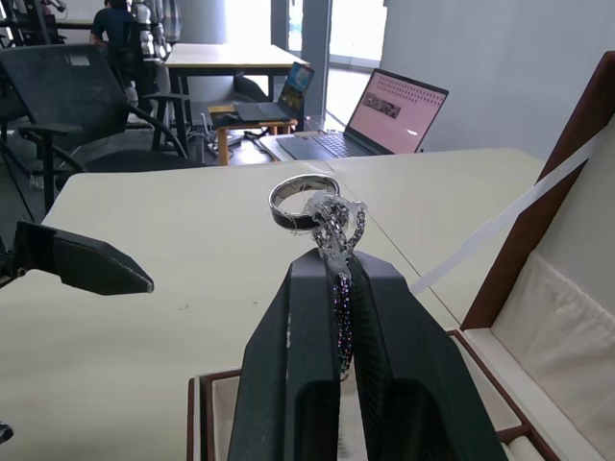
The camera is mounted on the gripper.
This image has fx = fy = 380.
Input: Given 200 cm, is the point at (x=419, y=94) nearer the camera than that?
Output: yes
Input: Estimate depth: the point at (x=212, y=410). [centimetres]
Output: Close to 18.3 cm.
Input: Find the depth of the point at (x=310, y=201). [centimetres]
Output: Maybe 10.9 cm.
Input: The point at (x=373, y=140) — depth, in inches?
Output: 44.7 in from the camera.
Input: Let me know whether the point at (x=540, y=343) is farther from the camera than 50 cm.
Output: no
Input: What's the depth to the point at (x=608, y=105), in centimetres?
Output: 17.2 cm.
